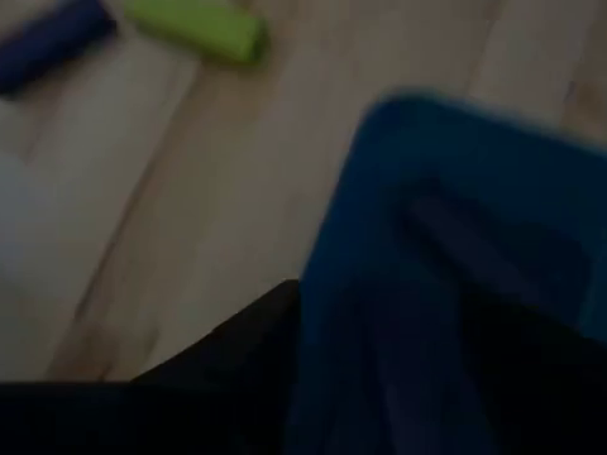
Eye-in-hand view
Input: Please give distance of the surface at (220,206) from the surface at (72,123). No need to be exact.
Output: around 4 in
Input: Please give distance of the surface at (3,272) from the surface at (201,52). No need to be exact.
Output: around 6 in
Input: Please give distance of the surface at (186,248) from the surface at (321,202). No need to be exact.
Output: around 3 in
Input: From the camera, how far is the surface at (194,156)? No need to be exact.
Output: around 9 in
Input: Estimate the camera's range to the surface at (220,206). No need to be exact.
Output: around 8 in
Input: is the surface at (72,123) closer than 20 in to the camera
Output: yes
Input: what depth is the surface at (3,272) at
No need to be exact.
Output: around 9 in
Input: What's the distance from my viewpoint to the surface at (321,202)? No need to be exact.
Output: around 8 in
